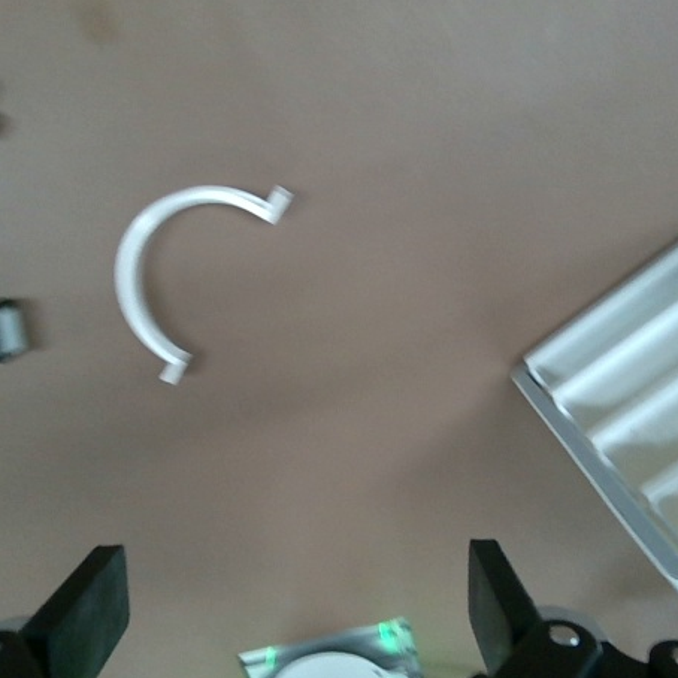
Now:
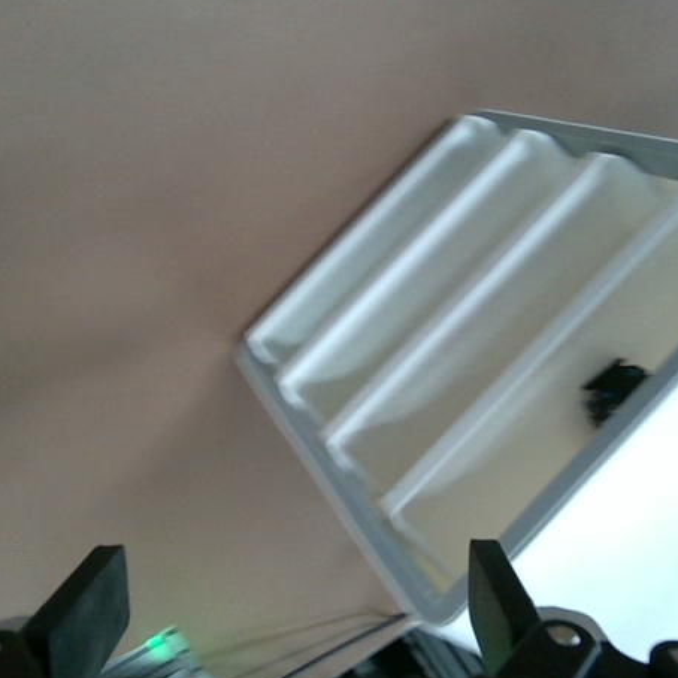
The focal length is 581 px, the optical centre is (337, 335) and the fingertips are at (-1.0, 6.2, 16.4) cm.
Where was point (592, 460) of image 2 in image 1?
out of view
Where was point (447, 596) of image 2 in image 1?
out of view
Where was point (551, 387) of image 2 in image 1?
out of view
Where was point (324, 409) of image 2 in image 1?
[583, 424]
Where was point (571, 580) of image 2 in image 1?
out of view
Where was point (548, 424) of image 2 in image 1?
out of view
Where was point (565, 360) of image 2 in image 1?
out of view
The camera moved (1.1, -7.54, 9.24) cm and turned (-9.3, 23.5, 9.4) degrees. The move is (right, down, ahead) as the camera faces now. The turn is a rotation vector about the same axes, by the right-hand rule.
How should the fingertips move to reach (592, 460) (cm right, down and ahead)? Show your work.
Same point in image 1: out of view, so can't triangulate
Estimated depth ≈ 24.9 cm
Right of the camera = (x - centre x) × depth / focal length = (592 - 337) × 24.9 / 581 = 10.9 cm
Down from the camera = (y - centre y) × depth / focal length = (460 - 335) × 24.9 / 581 = 5.4 cm
Offset = (right, down, depth) - fingertips = (10.9, 5.4, 24.9) - (-1.0, 6.2, 16.4) = (11.9, -0.8, 8.5) cm
Would closing now pinch that exact spot? no
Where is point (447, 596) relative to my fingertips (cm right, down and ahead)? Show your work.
Same point in image 1: out of view, so can't triangulate
Estimated depth ≈ 25.1 cm
Right of the camera = (x - centre x) × depth / focal length = (447 - 337) × 25.1 / 581 = 4.8 cm
Down from the camera = (y - centre y) × depth / focal length = (596 - 335) × 25.1 / 581 = 11.3 cm
Offset = (right, down, depth) - fingertips = (4.8, 11.3, 25.1) - (-1.0, 6.2, 16.4) = (5.8, 5.1, 8.7) cm
Would closing now pinch that exact spot? no
